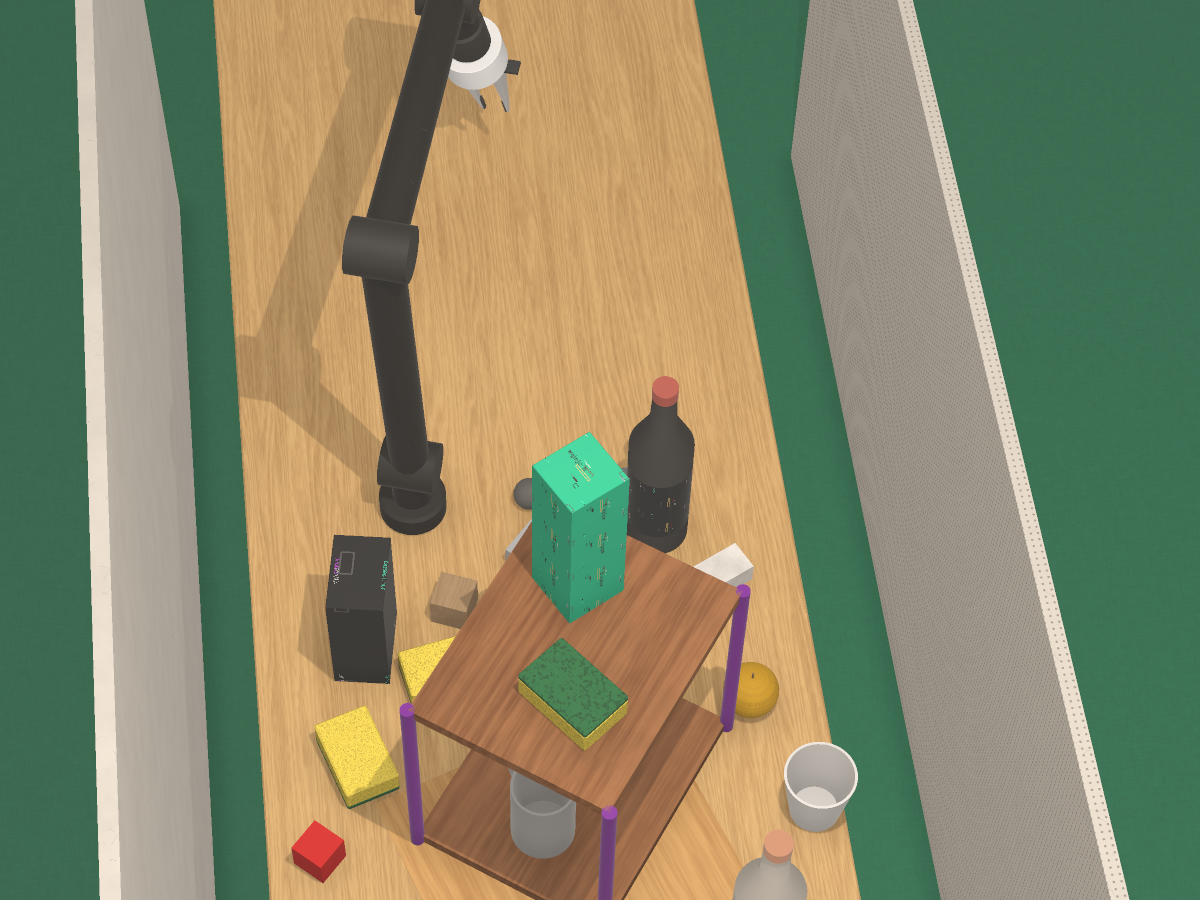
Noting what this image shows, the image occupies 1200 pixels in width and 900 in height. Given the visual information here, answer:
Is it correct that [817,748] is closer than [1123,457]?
Yes

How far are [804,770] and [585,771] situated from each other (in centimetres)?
39.6

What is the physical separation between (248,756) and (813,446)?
100.7 centimetres

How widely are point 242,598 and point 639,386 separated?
988 mm

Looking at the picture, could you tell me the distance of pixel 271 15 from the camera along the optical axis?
12.485 feet

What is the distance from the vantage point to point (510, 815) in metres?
3.15

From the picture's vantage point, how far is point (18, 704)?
13.514ft

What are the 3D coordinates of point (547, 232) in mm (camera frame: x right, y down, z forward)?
(-68, -280, 3615)

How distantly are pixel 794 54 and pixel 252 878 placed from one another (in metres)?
1.75

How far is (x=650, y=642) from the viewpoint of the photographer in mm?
2934

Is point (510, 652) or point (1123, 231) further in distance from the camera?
point (1123, 231)

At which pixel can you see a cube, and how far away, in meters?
[453, 600], 3.266 meters

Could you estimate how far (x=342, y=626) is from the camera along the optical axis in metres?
3.15

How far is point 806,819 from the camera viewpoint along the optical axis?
10.272 ft

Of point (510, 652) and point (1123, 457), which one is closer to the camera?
point (510, 652)

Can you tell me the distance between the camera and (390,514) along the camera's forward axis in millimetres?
3342

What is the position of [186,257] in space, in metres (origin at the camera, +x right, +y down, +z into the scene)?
(-0.673, -0.313, 4.566)

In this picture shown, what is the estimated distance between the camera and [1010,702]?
341.6 centimetres

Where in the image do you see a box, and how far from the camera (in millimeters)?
(361, 609), 3110 millimeters
